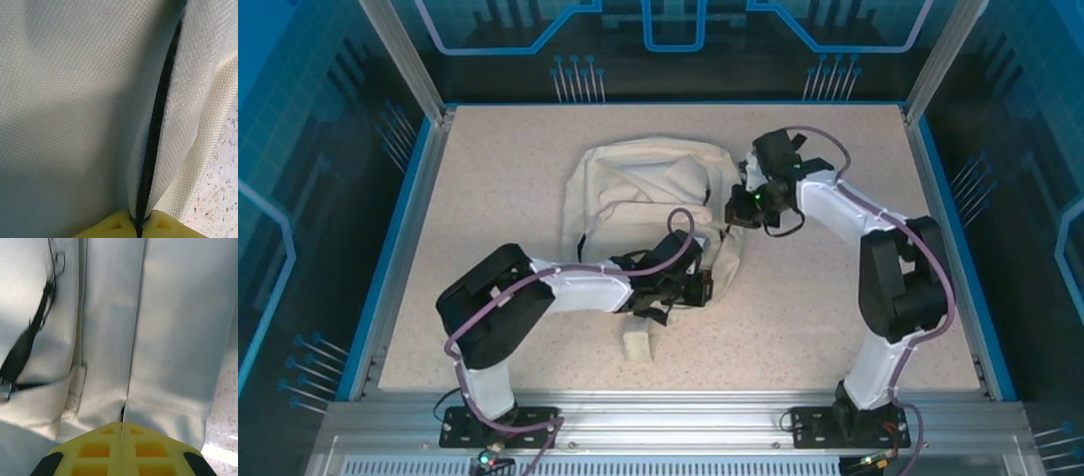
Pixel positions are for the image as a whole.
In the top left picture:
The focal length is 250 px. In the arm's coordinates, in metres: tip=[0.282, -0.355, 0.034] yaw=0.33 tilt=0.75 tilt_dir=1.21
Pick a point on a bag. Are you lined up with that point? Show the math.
Bag: pixel (187, 105)
Going straight down, the gripper lands at: (114, 215)
Offset right in the picture ≈ 0.009 m
Offset up in the picture ≈ 0.045 m
Picture right, in the arm's axes = (cos(yaw), sin(yaw)) = (cos(0.33), sin(0.33)) = (0.946, 0.324)
Picture up, in the arm's axes = (-sin(yaw), cos(yaw)) = (-0.324, 0.946)
Move = offset right × picture right + offset up × picture up = 0.009 × (0.946, 0.324) + 0.045 × (-0.324, 0.946) = (-0.006, 0.045) m
Target = tip + move = (0.282, -0.355) + (-0.006, 0.045) = (0.276, -0.310) m
Distance to move = √((-0.006)² + 0.045²) = 0.045 m
Lined up (within 0.02 m)? 0.045 ≥ 0.02, so no
